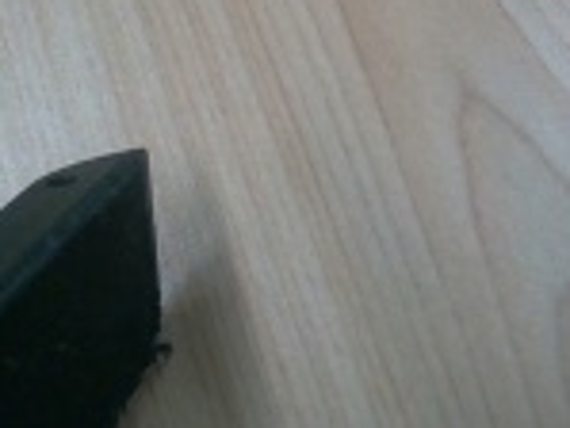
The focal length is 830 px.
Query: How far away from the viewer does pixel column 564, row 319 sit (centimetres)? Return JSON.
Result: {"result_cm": 10.4}
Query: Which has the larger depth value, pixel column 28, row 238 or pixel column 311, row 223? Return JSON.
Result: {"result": "pixel column 311, row 223"}
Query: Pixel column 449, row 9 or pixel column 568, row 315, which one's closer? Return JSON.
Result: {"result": "pixel column 568, row 315"}
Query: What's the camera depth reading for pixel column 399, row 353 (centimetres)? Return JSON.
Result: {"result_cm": 10.6}
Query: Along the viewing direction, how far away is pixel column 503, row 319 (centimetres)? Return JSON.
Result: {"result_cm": 10.5}
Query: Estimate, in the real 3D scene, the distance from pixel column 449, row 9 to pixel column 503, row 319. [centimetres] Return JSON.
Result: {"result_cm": 4.9}
